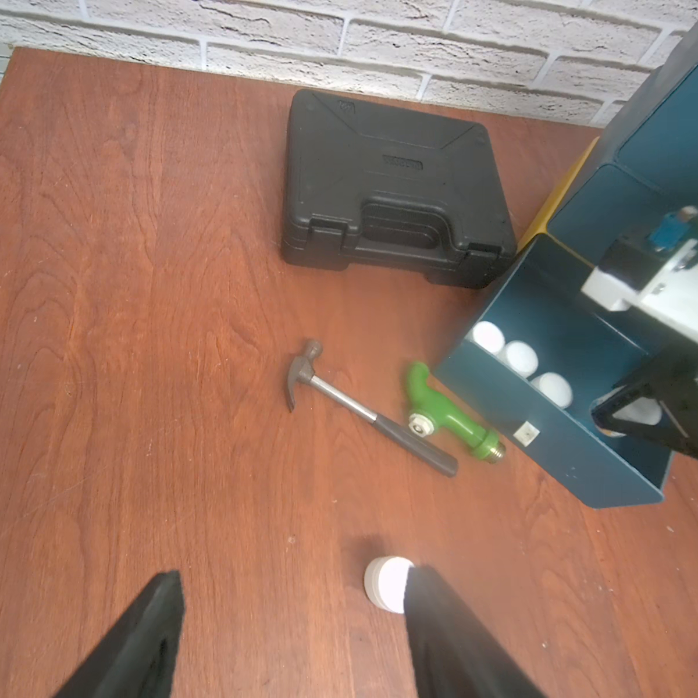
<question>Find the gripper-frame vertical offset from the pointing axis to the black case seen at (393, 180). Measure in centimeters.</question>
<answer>The gripper's vertical error to the black case seen at (393, 180), expressed in its own frame, is 6.1 centimeters up.</answer>
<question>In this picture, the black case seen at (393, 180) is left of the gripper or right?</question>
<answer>It's right for the black case seen at (393, 180).</answer>
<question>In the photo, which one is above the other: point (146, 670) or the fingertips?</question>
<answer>In the photo, the fingertips are above point (146, 670).</answer>
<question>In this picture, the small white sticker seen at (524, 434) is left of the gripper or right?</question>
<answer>It's right for the small white sticker seen at (524, 434).</answer>
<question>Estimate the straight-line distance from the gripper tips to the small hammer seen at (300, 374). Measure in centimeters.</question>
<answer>Around 25.7 centimeters to the small hammer seen at (300, 374).</answer>
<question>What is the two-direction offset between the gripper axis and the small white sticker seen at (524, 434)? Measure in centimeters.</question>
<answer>The alignment correction needed for the small white sticker seen at (524, 434) in the tool frame is 20.2 centimeters to the right and 12.6 centimeters down.</answer>
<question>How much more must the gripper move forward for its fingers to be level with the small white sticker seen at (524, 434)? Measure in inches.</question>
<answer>Still 8.6 inches.</answer>
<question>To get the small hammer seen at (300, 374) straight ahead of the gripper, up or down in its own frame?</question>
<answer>In the end effector's frame, the vertical direction toward the small hammer seen at (300, 374) is down.</answer>
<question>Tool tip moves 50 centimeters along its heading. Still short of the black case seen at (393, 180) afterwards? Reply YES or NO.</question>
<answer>NO</answer>
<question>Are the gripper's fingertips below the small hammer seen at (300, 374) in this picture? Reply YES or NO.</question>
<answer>YES.</answer>
